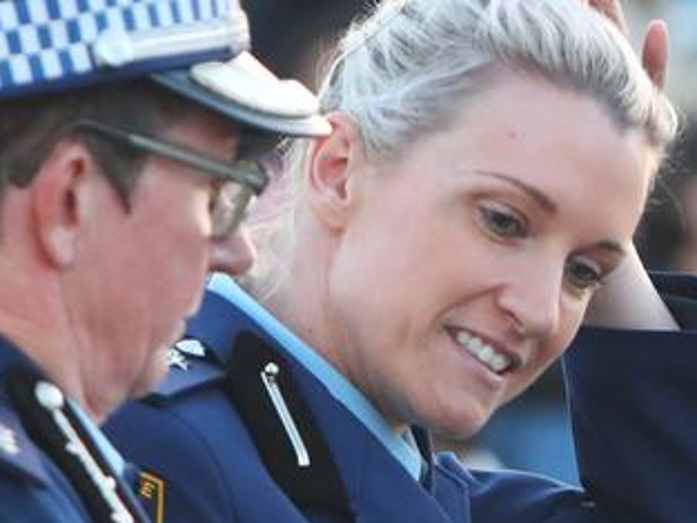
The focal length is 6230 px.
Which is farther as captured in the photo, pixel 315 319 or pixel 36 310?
pixel 315 319

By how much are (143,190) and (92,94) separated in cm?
10

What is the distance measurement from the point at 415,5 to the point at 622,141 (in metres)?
0.35

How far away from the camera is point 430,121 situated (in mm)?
6797

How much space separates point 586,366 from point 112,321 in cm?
192

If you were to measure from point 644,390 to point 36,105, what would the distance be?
6.62ft

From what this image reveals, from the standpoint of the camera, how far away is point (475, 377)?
22.0ft

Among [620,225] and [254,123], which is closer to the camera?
[254,123]

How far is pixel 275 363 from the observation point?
22.1 feet

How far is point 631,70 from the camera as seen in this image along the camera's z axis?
22.6ft

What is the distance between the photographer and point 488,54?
22.4 feet

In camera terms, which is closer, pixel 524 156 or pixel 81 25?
pixel 81 25

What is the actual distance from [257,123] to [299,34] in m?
10.5

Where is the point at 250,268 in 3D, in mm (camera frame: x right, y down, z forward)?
(-94, 6, 5968)

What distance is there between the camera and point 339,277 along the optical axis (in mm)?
6782

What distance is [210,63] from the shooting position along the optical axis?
5.73 metres

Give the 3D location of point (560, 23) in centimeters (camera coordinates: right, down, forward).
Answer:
(23, -26, 688)

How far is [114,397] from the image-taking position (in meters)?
5.78

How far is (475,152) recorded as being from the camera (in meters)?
6.77

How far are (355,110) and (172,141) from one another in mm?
1295

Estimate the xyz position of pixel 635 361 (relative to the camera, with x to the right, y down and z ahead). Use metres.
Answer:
(0.34, 0.12, 7.41)
